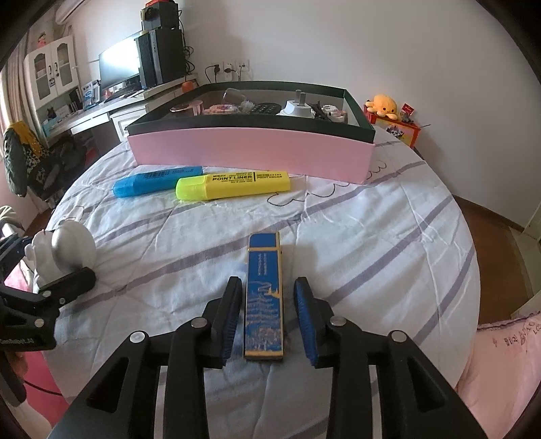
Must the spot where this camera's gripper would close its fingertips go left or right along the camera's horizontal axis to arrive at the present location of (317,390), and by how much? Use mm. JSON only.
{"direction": "right", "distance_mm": 24}

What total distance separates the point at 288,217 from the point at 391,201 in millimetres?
102

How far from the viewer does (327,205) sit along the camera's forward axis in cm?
16.5

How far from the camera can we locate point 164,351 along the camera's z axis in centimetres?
6.4

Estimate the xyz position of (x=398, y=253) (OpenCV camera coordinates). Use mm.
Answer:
(96, 16, 130)

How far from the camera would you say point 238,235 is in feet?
0.48

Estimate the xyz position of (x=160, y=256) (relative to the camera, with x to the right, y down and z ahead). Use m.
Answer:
(-0.075, 0.018, 0.134)

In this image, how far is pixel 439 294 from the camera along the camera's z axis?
4.10 inches

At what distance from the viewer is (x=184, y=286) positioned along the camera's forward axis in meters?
0.12

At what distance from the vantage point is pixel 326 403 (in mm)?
72

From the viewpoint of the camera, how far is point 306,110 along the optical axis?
0.18 metres

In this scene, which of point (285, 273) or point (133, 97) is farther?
point (133, 97)

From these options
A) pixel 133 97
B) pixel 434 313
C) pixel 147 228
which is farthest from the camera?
pixel 133 97

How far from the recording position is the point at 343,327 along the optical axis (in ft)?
0.24

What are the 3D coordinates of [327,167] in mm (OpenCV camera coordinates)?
(58, -61, 185)

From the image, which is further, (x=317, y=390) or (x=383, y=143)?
(x=383, y=143)

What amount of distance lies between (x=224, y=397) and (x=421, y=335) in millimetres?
117

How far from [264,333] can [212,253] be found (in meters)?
0.07

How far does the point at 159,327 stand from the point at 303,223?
0.395 ft

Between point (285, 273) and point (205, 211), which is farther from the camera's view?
point (205, 211)

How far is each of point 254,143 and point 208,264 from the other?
0.12m

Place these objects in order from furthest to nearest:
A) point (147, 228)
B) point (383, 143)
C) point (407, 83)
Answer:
point (407, 83) → point (383, 143) → point (147, 228)

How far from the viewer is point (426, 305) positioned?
0.10 metres

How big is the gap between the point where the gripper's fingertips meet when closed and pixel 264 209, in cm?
6.4

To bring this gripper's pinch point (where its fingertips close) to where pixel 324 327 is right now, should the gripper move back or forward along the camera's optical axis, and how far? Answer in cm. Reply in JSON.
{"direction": "back", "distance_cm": 5.5}

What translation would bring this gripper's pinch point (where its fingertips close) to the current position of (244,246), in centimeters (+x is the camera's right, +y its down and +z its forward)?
(-1.6, -2.6, 1.1)

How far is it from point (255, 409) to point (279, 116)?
0.20 metres
